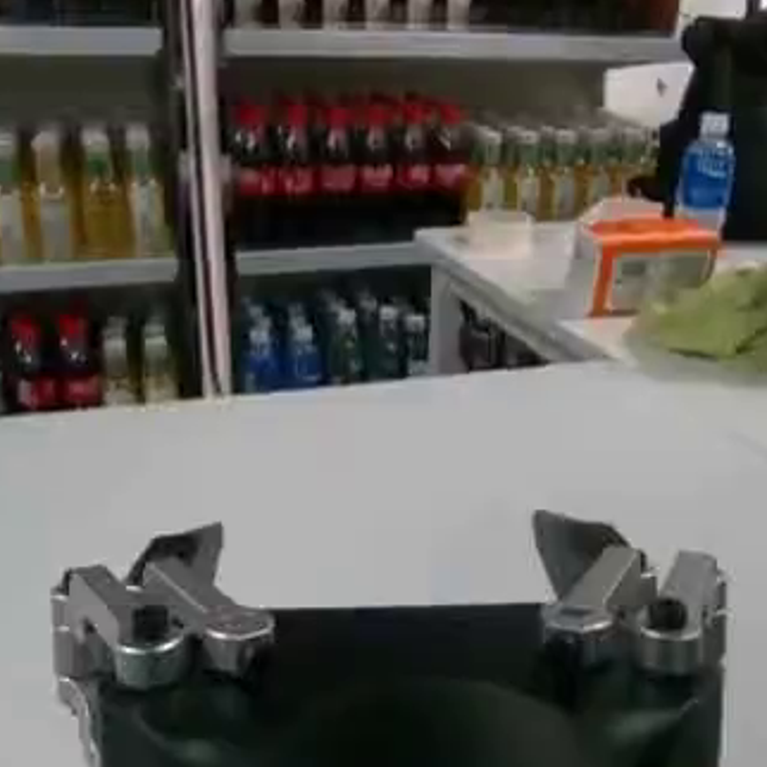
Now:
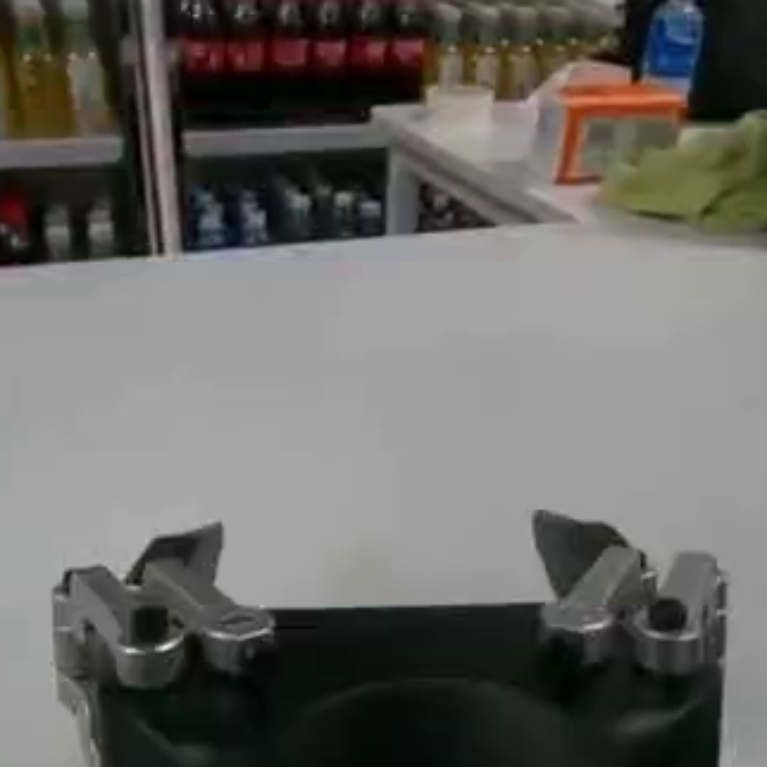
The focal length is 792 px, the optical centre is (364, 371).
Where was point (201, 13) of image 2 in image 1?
[254, 142]
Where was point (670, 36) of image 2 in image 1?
[702, 170]
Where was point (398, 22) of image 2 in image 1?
[442, 147]
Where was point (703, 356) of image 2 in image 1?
[732, 517]
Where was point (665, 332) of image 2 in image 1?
[694, 489]
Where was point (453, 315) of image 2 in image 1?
[483, 469]
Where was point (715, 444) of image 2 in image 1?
[739, 621]
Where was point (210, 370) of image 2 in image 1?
[246, 529]
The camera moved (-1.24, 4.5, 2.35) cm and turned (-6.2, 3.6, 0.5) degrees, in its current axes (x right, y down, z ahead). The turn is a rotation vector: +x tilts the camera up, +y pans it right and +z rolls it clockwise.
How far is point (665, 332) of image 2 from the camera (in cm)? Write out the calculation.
Same point in image 1: (694, 489)
Lens distortion: small
Corrected for the turn = (694, 489) rotated by (6.2, -3.6, -0.5) degrees = (635, 398)
Shift in y = 398 − 332 = 66 px
Pixels from centre = 398 − 371 = 27 px
Depth = (focal length × move down − pixels from centre × move ahead) / shift = (792 × 4.5 − 27 × 2.35) / 66 = (3564 − 63.45) / 66 = 3500.55 / 66 = 53.0 cm
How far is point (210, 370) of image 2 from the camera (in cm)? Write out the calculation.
Same point in image 1: (246, 529)
Lens distortion: small
Corrected for the turn = (246, 529) rotated by (6.2, -3.6, -0.5) degrees = (198, 444)
Shift in y = 444 − 370 = 74 px
Pixels from centre = 444 − 371 = 73 px
Depth = (focal length × move down − pixels from centre × move ahead) / shift = (792 × 4.5 − 73 × 2.35) / 74 = (3564 − 171.55) / 74 = 3392.45 / 74 = 45.8 cm
